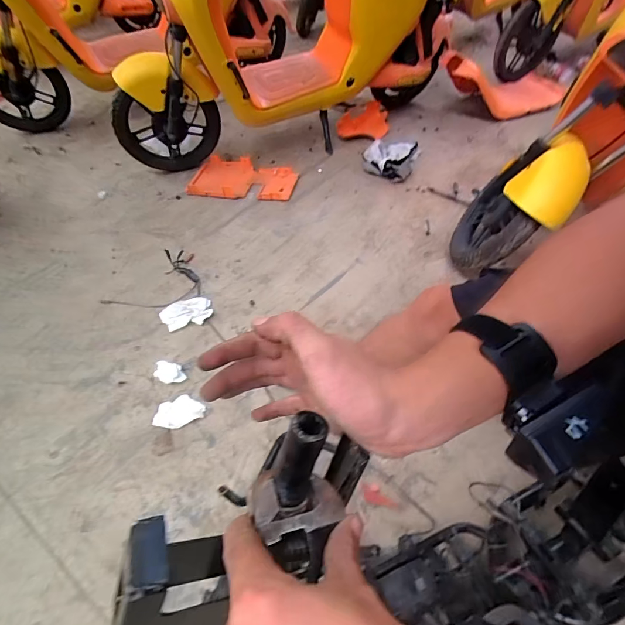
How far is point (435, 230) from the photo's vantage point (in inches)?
50.22

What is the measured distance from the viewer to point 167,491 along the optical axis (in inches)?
30.57

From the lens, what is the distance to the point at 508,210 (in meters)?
0.97

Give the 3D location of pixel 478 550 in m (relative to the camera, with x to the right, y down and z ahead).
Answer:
(0.298, 0.426, 0.648)

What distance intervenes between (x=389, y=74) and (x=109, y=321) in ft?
5.07

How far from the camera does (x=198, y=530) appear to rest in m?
0.73

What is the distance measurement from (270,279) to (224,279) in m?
0.15

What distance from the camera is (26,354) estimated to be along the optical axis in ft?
3.31

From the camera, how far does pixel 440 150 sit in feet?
5.29

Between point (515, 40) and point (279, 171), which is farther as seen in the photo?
point (515, 40)

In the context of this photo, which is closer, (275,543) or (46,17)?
(275,543)

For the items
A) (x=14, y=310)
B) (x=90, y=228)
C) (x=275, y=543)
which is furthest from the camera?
(x=90, y=228)

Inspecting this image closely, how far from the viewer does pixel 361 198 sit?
139.1 centimetres

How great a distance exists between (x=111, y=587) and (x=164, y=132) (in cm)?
135.8

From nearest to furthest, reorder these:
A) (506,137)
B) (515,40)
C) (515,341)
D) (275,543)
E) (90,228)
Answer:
1. (275,543)
2. (515,341)
3. (90,228)
4. (506,137)
5. (515,40)

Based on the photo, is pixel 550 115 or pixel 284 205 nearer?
pixel 284 205

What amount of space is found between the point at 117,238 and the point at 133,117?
710mm

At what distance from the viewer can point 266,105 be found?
1.44 m

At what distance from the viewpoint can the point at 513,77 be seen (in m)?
2.00

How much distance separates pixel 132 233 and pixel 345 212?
0.76m

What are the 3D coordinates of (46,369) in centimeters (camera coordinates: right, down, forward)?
(-70.3, 15.2, 97.4)

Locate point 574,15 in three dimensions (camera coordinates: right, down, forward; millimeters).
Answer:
(1338, -1512, 1868)

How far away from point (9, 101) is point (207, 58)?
42.01 inches
